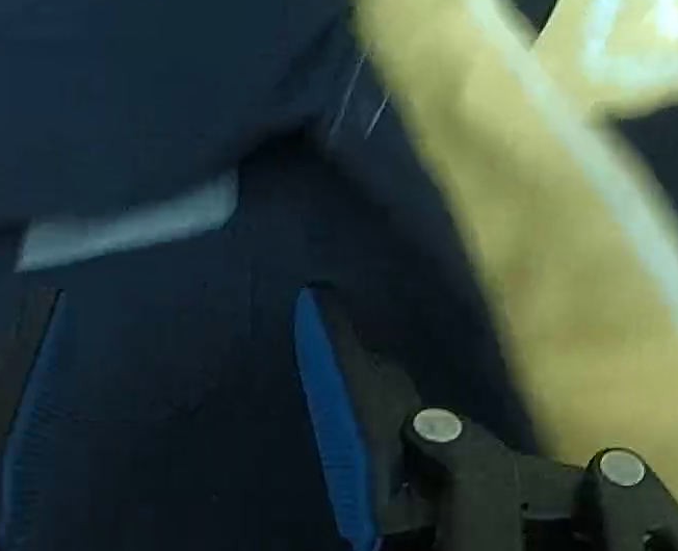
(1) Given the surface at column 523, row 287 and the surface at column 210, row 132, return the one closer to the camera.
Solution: the surface at column 523, row 287
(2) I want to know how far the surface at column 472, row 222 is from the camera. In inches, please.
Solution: 5.6 in
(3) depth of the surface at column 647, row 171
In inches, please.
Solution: 4.9 in
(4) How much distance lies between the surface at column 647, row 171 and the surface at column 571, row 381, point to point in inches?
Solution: 1.8 in
